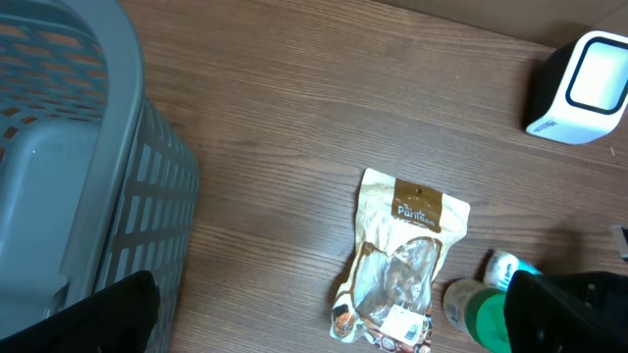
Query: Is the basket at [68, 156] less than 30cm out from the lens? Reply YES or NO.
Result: NO
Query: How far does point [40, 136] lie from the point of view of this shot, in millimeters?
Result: roughly 403mm
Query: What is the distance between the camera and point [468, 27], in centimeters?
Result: roughly 47.9cm
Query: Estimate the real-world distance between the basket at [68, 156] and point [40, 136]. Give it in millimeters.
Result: roughly 42mm
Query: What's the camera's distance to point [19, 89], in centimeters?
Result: roughly 29.4cm
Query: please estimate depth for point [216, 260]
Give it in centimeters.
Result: roughly 42.0cm
